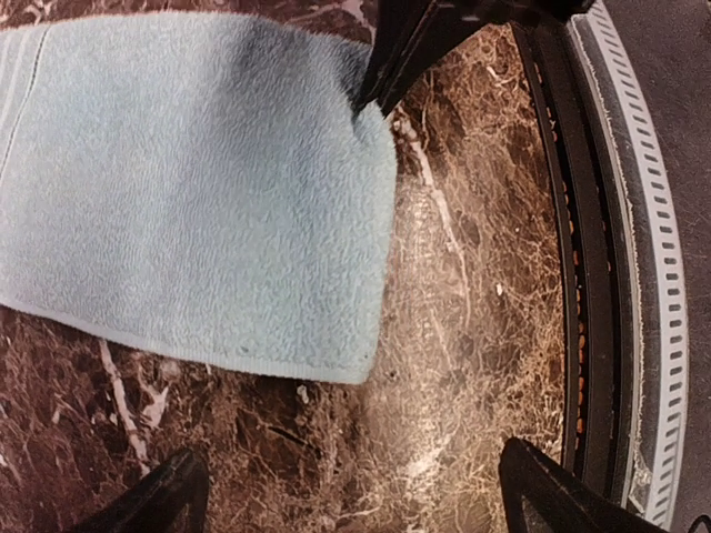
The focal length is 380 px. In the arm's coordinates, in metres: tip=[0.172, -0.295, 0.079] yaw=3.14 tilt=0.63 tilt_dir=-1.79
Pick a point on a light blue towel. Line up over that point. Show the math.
Light blue towel: at (198, 185)
Going straight down, the gripper lands at: (331, 422)
Offset right in the picture ≈ -0.058 m
Offset up in the picture ≈ 0.100 m
Picture right, in the arm's axes = (cos(yaw), sin(yaw)) = (cos(3.14), sin(3.14)) = (-1.000, 0.002)
Picture up, in the arm's axes = (-sin(yaw), cos(yaw)) = (-0.002, -1.000)
Move = offset right × picture right + offset up × picture up = -0.058 × (-1.000, 0.002) + 0.100 × (-0.002, -1.000) = (0.058, -0.100) m
Target = tip + move = (0.172, -0.295) + (0.058, -0.100) = (0.230, -0.395) m
Distance to move = √(0.058² + (-0.100)²) = 0.116 m
Lined up already (within 0.02 m)? 0.116 ≥ 0.02, so no
